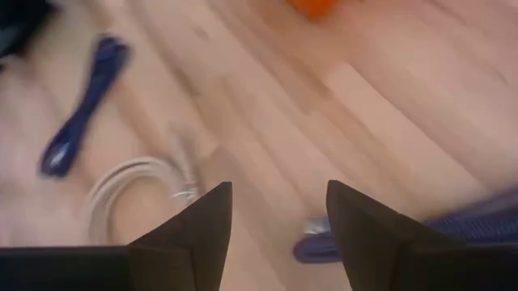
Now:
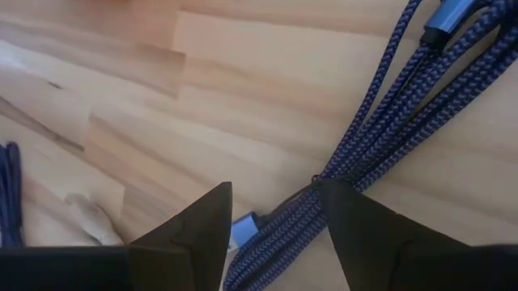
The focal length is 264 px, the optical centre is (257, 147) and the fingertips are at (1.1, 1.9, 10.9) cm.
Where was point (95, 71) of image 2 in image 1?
[247, 51]
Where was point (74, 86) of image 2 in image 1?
[220, 47]
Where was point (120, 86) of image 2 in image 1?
[262, 75]
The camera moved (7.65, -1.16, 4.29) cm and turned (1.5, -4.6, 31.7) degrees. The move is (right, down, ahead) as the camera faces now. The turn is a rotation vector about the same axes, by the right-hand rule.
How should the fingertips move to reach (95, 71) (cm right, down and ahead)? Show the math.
Match in image 1: (247, 51)
Lens distortion: small
Corrected for the turn = (247, 51) rotated by (-1.5, 4.6, -31.7) degrees = (221, 73)
Parallax in x = 221 − 95 = 126 px
Pixels from centre = 221 − 257 = -36 px
Depth = (focal length × move right − pixels from centre × move ahead) ÷ parallax = (264 × 7.65 − (-36) × 4.29) ÷ 126 = (2019.6 − (-154.44)) ÷ 126 = 2174.04 ÷ 126 = 17.3 cm
Right of the camera ≈ -10.8 cm
Down from the camera ≈ -5.0 cm
Offset = (right, down, depth) − fingertips = (-10.8, -5.0, 17.3) − (1.1, 1.9, 10.9) = (-11.9, -6.9, 6.4) cm
Would closing now pinch that exact spot? no
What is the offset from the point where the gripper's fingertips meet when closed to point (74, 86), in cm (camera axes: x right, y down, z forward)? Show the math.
Match in image 1: (220, 47)
Lens distortion: small
Corrected for the turn = (220, 47) rotated by (-1.5, 4.6, -31.7) degrees = (197, 84)
Parallax in x = 197 − 74 = 123 px
Pixels from centre = 197 − 257 = -60 px
Depth = (focal length × move right − pixels from centre × move ahead) ÷ parallax = (264 × 7.65 − (-60) × 4.29) ÷ 123 = (2019.6 − (-257.4)) ÷ 123 = 2277 ÷ 123 = 18.5 cm
Right of the camera ≈ -13.0 cm
Down from the camera ≈ -4.4 cm
Offset = (right, down, depth) − fingertips = (-13.0, -4.4, 18.5) − (1.1, 1.9, 10.9) = (-14.1, -6.3, 7.6) cm
Would closing now pinch that exact spot? no
